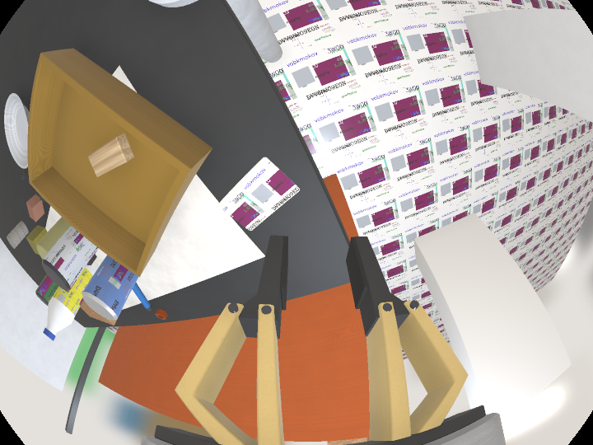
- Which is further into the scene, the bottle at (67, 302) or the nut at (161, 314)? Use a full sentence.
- Between the nut at (161, 314) and the bottle at (67, 302), the one that lies farther from the camera is the nut.
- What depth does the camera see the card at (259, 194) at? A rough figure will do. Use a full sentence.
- The estimated depth of the card at (259, 194) from the camera is 24 cm.
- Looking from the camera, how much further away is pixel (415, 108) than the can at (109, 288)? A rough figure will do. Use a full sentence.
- Pixel (415, 108) sits deeper in the scene than the can at (109, 288), by 65 cm.
